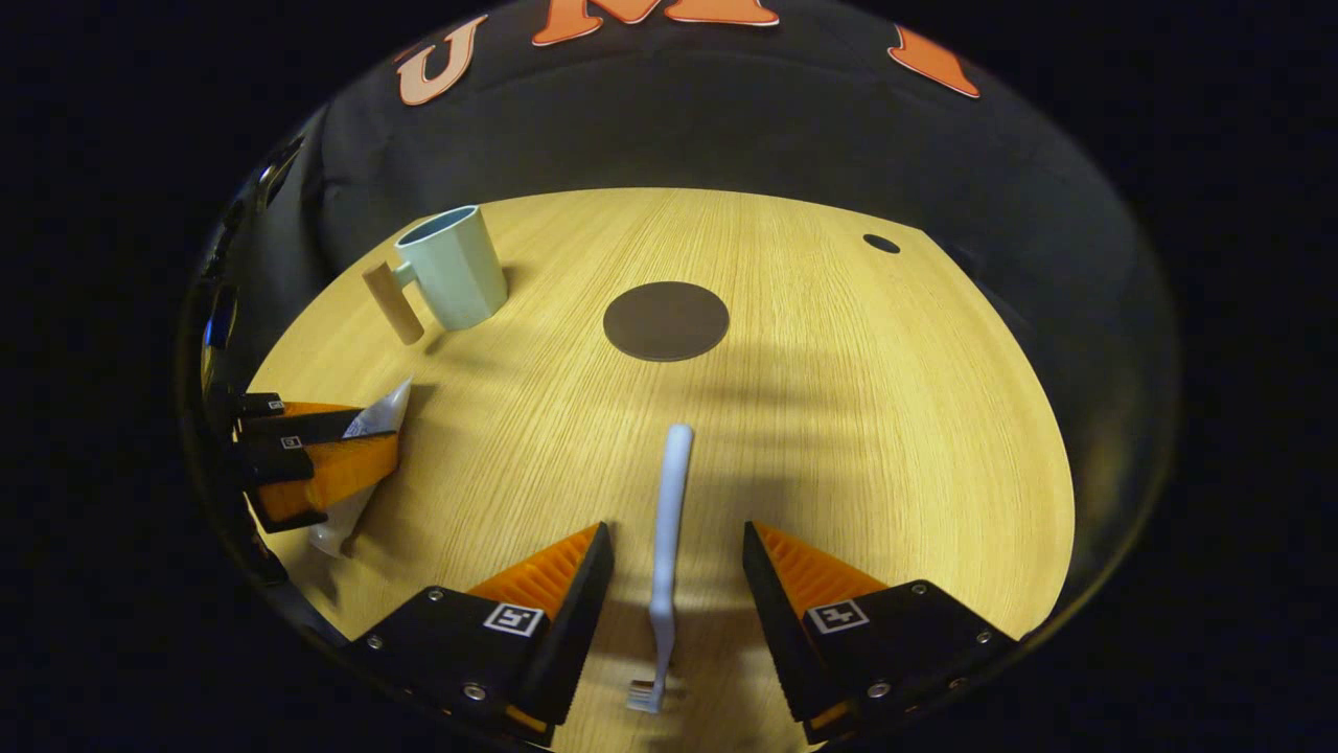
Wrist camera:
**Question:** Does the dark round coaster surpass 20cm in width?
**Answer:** No

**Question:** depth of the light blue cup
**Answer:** 19.7cm

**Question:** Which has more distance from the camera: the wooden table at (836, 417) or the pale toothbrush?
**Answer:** The wooden table

